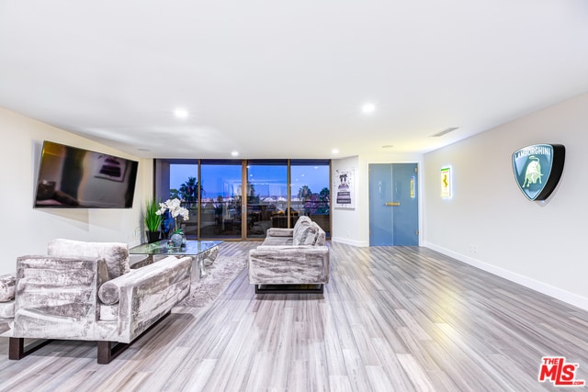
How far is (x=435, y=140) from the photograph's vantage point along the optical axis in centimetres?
487

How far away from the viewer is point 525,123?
3484 mm

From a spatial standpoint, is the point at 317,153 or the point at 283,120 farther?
the point at 317,153

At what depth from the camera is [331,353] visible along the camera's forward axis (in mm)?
1994

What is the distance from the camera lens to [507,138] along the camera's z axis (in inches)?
149

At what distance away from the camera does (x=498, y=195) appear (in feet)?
12.9

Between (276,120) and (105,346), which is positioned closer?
(105,346)

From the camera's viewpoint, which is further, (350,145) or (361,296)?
(350,145)

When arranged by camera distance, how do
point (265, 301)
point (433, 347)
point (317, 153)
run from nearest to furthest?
point (433, 347) < point (265, 301) < point (317, 153)

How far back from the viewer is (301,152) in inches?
240

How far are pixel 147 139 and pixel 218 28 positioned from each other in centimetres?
373

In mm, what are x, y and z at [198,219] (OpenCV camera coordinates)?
(-2813, 707, 7340)

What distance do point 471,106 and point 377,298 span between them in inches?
104

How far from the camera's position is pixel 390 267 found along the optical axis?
175 inches

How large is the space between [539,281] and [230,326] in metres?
3.95

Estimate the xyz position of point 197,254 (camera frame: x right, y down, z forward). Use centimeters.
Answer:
(-147, 89, 376)

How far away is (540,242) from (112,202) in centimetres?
702

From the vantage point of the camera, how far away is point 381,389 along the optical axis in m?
1.62

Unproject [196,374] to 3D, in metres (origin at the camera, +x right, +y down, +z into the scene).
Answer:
(-0.70, 1.28, 1.78)

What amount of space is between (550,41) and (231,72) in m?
2.50

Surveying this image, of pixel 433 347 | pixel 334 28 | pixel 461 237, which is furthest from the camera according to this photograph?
pixel 461 237

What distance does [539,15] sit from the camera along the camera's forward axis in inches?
61.7

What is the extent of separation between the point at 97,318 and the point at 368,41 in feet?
9.47
